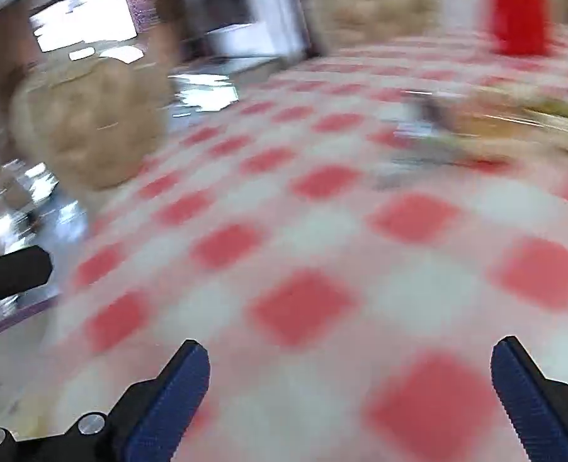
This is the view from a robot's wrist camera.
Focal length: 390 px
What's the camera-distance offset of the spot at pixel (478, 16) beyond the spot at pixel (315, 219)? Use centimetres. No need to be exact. ~91 cm
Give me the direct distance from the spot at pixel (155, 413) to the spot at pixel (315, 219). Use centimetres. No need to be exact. ~26 cm
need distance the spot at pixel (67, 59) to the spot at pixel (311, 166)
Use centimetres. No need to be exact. ~106 cm
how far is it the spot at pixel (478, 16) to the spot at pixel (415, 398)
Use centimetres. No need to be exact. ~159 cm
